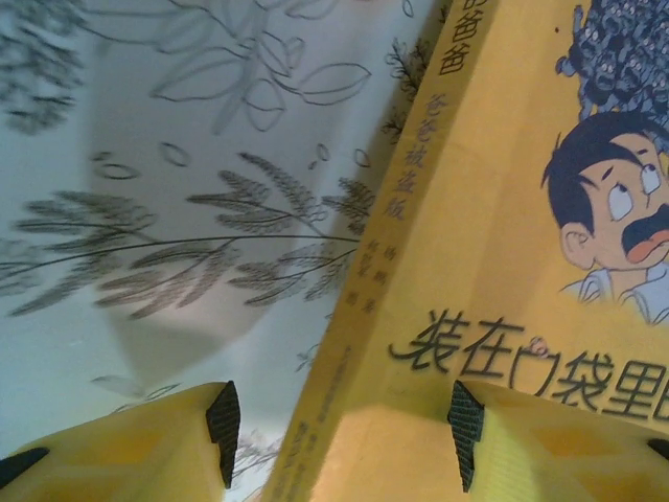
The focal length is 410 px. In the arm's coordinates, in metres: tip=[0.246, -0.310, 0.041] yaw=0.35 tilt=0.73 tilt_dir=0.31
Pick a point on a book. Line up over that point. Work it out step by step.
Book: at (509, 267)
Where the gripper would land: (345, 400)
Gap right in the image ≈ 0.042 m
Gap up in the image ≈ 0.024 m
Image right, in the arm's axes = (cos(yaw), sin(yaw)) = (cos(0.35), sin(0.35)) = (0.939, 0.343)
Image up, in the arm's axes = (-sin(yaw), cos(yaw)) = (-0.343, 0.939)
Move = gap right × image right + gap up × image up = 0.042 × (0.939, 0.343) + 0.024 × (-0.343, 0.939) = (0.031, 0.037) m
Goal = tip + move = (0.246, -0.310) + (0.031, 0.037) = (0.277, -0.273) m
Distance to move = √(0.031² + 0.037²) = 0.048 m
Lined up before moving (within 0.02 m)? 0.048 ≥ 0.02, so no
